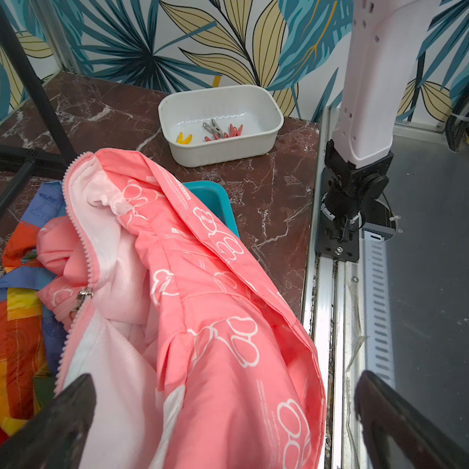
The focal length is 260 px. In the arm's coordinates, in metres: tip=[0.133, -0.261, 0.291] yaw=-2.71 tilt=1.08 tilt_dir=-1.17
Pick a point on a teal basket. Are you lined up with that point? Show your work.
Teal basket: pixel (208, 191)
Where the gripper would land if lowered straight down: (220, 397)
Offset right in the image ≈ -0.013 m
Offset up in the image ≈ 0.252 m
Image right, in the arm's axes = (cos(yaw), sin(yaw)) = (cos(-2.71), sin(-2.71)) = (-0.908, -0.418)
Image up, in the arm's axes = (-sin(yaw), cos(yaw)) = (0.418, -0.908)
Move = offset right × image right + offset up × image up = -0.013 × (-0.908, -0.418) + 0.252 × (0.418, -0.908) = (0.117, -0.223) m
New position = tip + move = (0.133, -0.261) + (0.117, -0.223) = (0.250, -0.484) m
Distance to move = √(0.117² + (-0.223)²) = 0.252 m
Lined up (within 0.02 m)? 0.252 ≥ 0.02, so no
